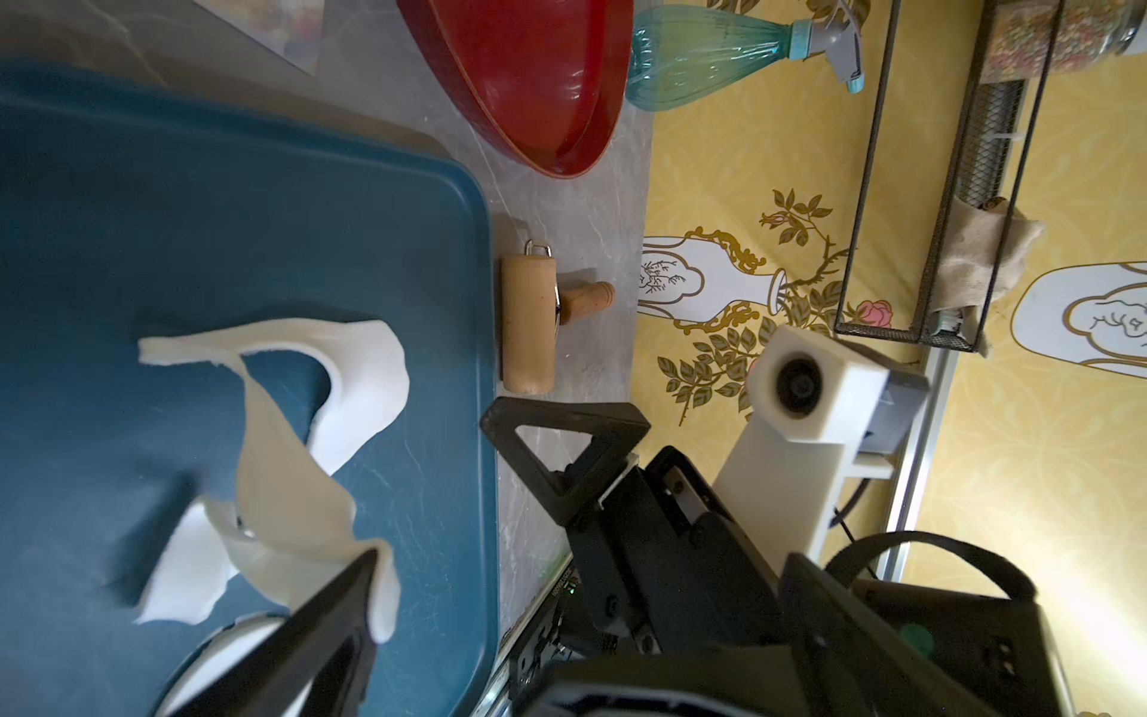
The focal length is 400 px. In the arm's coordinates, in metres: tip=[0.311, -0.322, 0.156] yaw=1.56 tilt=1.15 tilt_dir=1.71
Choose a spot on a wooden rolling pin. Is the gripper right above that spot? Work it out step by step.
Wooden rolling pin: at (527, 322)
Going straight down, the gripper lands at: (234, 436)
Offset right in the image ≈ 0.168 m
Offset up in the image ≈ 0.002 m
Image right, in the arm's axes = (cos(yaw), sin(yaw)) = (cos(1.56), sin(1.56)) = (0.011, 1.000)
Image up, in the arm's axes = (-sin(yaw), cos(yaw)) = (-1.000, 0.011)
Move = offset right × image right + offset up × image up = 0.168 × (0.011, 1.000) + 0.002 × (-1.000, 0.011) = (0.000, 0.168) m
New position = tip + move = (0.311, -0.322) + (0.000, 0.168) = (0.311, -0.154) m
Length of the move = √(0.000² + 0.168²) = 0.168 m
Lined up (within 0.02 m)? 0.168 ≥ 0.02, so no
